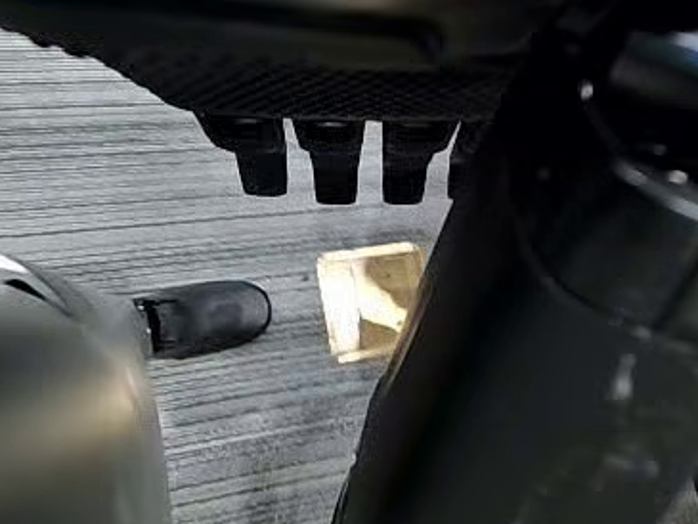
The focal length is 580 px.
[request] What's the distance from my viewpoint to the point at (27,220)?
[reply] 56.3 cm
[request] Estimate depth: the point at (52,217).
[reply] 56.7 cm
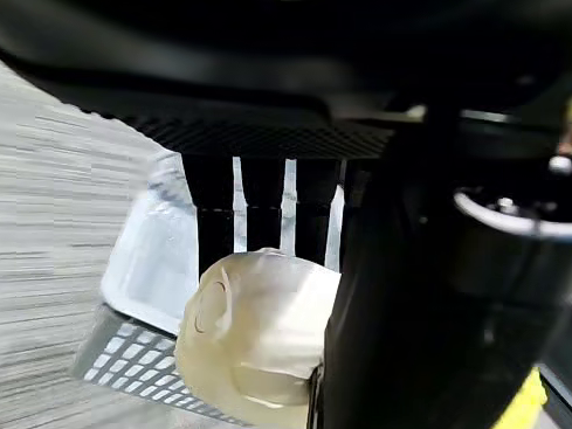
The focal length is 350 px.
[request] What's the distance from my viewpoint to the point at (539,111)?
[reply] 5.5 cm
[request] Estimate depth: the point at (262,297).
[reply] 12.6 cm
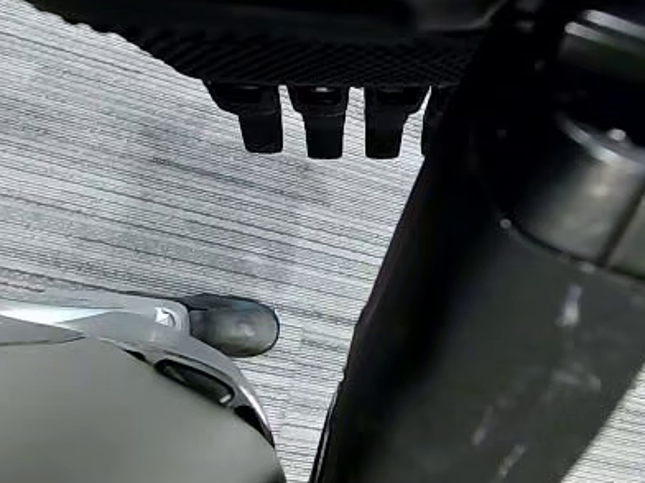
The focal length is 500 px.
[request] What's the distance from my viewpoint to the point at (38,124)?
[reply] 55.3 cm
[request] Estimate depth: the point at (147,450).
[reply] 12.3 cm
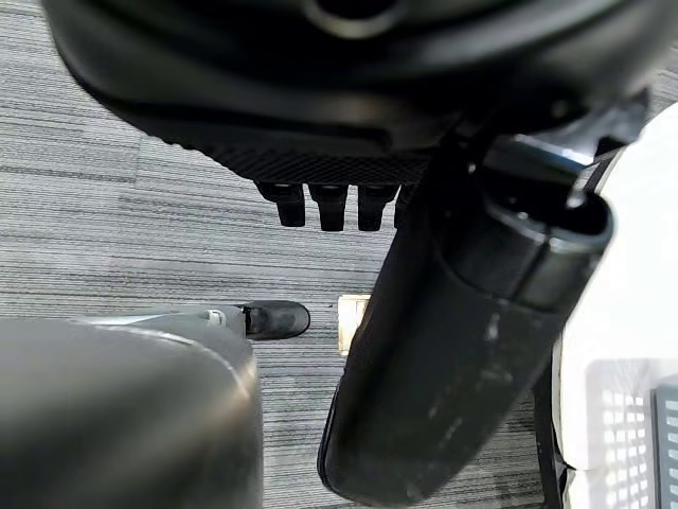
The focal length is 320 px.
[request] What's the distance from my viewpoint to the point at (325,147)?
[reply] 6.2 cm
[request] Estimate depth: the point at (468,458).
[reply] 6.1 cm
